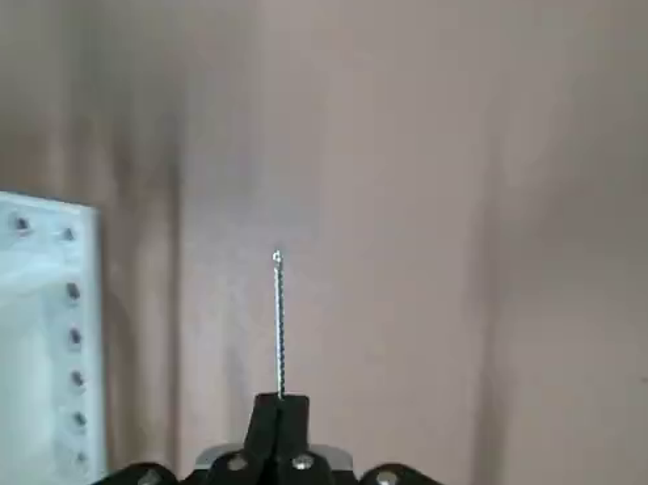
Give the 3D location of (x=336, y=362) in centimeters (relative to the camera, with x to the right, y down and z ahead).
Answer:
(0.6, 5.6, 23.8)

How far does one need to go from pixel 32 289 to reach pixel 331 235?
14.7 centimetres

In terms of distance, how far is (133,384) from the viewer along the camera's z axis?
28.3 cm

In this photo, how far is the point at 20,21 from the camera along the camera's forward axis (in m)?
0.252

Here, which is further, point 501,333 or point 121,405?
point 121,405

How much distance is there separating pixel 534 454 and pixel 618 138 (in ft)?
0.437

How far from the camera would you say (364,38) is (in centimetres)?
20.0

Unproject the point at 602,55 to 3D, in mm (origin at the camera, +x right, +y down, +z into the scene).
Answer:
(96, -65, 176)

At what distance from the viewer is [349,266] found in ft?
0.737

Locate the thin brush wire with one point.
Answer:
[280,317]

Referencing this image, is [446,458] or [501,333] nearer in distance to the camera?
[501,333]

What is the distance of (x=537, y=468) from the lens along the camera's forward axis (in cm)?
21.8

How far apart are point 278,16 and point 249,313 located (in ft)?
0.444

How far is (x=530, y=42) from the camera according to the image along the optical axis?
0.182 meters

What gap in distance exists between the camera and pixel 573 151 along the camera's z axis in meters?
0.186

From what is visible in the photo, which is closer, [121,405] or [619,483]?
[619,483]

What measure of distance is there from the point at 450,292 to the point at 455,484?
3.62 inches

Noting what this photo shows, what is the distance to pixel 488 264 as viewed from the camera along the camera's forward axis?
0.672 feet
